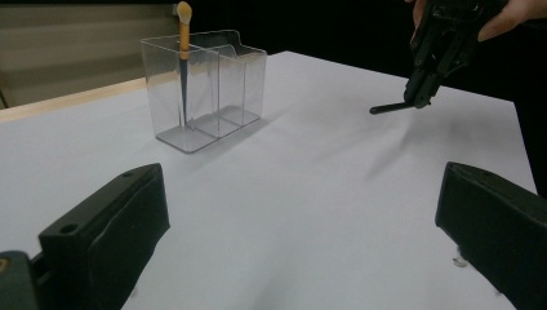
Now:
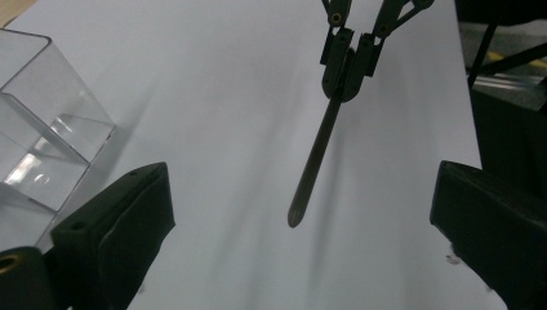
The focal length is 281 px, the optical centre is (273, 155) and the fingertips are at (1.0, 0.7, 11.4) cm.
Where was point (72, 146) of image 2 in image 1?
[233, 119]
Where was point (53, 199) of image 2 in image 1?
[216, 134]
